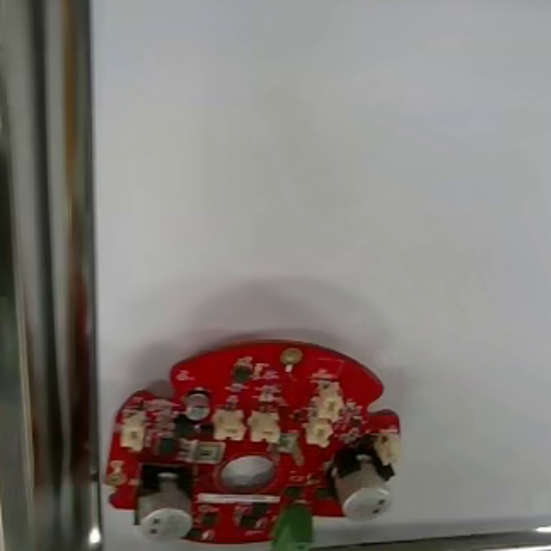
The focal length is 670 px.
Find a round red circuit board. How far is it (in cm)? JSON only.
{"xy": [237, 439], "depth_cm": 20.2}
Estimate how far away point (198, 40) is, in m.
0.166
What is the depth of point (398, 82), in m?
0.178
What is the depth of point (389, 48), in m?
0.174
